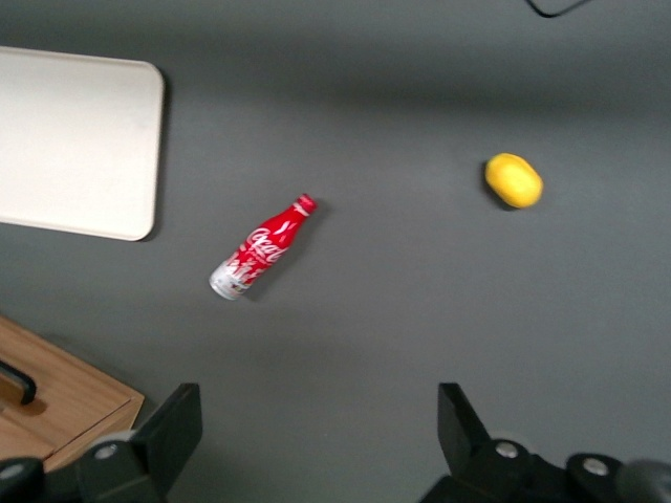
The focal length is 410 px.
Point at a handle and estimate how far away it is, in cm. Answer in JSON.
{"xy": [7, 371], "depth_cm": 53.7}
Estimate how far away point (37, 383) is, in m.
0.582
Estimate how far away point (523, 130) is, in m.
0.562
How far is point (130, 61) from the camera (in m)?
0.600
